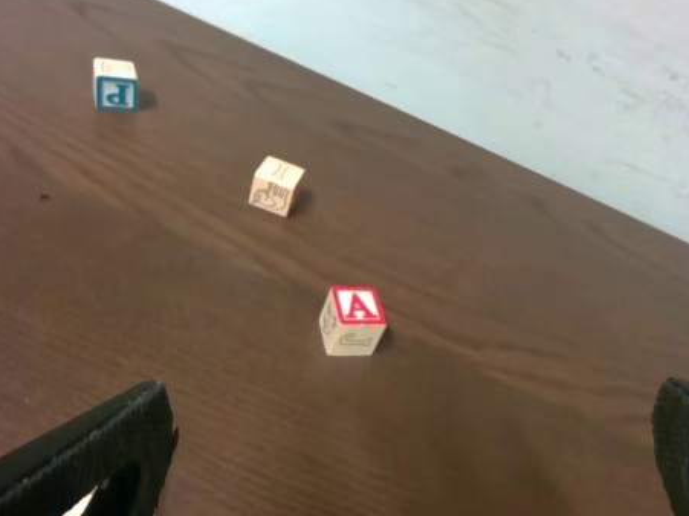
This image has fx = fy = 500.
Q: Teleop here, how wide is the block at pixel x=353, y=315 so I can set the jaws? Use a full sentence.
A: To fit around the block at pixel x=353, y=315, the fingers should spread 0.041 m.
